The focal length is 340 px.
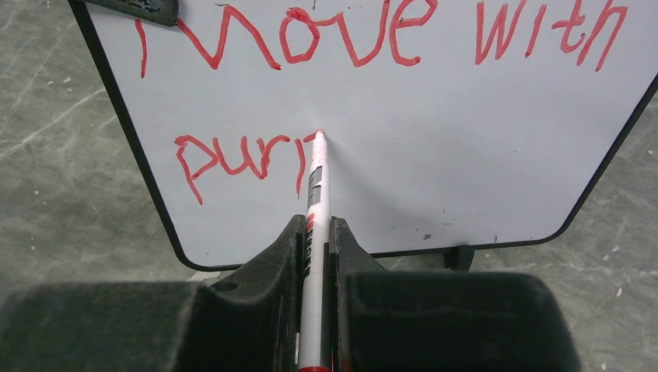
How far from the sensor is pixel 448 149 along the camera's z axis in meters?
0.205

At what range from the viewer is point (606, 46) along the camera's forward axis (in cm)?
16.9

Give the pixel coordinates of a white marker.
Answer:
[316, 202]

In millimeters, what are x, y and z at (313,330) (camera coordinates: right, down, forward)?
(-5, 44, 102)

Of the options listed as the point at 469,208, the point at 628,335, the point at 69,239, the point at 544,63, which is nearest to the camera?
the point at 544,63

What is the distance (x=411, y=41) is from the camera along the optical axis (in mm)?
162

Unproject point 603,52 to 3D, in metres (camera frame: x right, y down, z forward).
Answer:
(0.144, -0.070, 0.171)

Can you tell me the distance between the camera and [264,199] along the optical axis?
220mm

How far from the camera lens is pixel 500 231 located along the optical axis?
0.254m

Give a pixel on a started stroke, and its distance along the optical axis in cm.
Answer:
(301, 167), 20.6 cm

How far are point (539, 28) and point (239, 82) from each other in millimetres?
150

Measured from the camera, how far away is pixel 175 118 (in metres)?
0.180

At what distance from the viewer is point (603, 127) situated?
20.1cm

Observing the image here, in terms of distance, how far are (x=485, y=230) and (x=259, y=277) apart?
0.216 m

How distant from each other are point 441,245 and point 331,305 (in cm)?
17.2

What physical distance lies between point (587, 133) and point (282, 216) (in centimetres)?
20.0

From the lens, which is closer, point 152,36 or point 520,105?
point 152,36

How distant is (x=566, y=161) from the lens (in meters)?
0.216

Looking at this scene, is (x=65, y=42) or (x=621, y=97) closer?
(x=621, y=97)
